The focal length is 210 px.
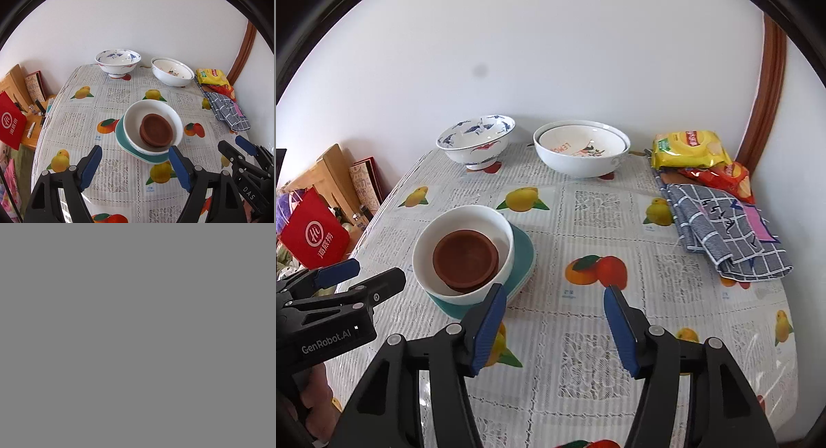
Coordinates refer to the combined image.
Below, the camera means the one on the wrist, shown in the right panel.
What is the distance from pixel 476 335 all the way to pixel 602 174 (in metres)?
0.365

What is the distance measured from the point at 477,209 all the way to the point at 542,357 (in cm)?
18.9

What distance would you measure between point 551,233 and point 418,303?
0.733 feet

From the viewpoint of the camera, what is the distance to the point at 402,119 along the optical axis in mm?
452

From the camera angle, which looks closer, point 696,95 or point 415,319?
point 415,319

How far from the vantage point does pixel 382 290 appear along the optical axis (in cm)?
10.4

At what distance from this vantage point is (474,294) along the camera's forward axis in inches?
7.27

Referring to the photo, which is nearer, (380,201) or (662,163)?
(662,163)

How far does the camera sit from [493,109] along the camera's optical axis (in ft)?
1.507

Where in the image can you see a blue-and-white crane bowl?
(477, 141)

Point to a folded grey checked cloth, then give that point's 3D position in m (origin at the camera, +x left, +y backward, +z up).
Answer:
(722, 227), at (-0.297, -0.290, 0.014)

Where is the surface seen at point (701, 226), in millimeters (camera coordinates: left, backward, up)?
(-215, -259, 13)

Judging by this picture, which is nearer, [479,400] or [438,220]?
[479,400]

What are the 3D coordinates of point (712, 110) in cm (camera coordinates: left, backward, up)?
(-42.7, -38.2, 34.0)

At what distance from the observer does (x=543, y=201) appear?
35.9cm

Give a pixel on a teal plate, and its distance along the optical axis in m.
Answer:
[523, 255], 0.245 m

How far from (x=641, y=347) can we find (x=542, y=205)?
308 millimetres

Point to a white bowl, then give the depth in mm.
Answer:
(429, 241), 224 mm

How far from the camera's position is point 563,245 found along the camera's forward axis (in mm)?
306

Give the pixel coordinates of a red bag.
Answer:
[313,237]

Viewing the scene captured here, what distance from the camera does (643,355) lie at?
2.59 inches

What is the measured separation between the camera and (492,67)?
1.225 feet
